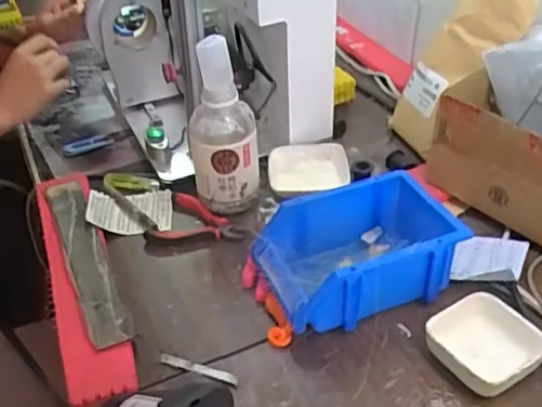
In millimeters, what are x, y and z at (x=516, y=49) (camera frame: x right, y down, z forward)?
(268, -169, 688)

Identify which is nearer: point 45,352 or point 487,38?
point 487,38

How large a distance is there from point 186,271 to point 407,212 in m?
0.256

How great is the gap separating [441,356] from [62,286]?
1.252 feet

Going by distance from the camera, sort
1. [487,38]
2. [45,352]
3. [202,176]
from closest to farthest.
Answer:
[202,176] → [487,38] → [45,352]

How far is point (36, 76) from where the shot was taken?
32.76 inches

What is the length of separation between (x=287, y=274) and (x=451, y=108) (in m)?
0.265

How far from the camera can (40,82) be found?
0.827 m

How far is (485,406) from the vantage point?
53.5cm

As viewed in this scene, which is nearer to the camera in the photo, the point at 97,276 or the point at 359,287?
the point at 359,287

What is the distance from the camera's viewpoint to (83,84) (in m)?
1.018

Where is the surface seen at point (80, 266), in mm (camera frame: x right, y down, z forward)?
(-206, 68, 657)

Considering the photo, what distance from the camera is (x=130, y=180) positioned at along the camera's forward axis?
31.23 inches

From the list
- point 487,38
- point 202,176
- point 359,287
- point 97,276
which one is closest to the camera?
point 359,287

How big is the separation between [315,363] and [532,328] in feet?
0.655

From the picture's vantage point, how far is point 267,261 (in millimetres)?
637

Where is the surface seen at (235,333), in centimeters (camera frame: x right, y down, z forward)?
(-3.5, 12.8, 60.5)

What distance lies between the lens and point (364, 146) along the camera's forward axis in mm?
894

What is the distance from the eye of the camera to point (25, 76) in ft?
2.738

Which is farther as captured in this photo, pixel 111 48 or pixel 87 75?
pixel 87 75

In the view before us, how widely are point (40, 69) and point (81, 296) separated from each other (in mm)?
371

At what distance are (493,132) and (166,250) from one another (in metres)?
0.380

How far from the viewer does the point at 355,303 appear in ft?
1.905
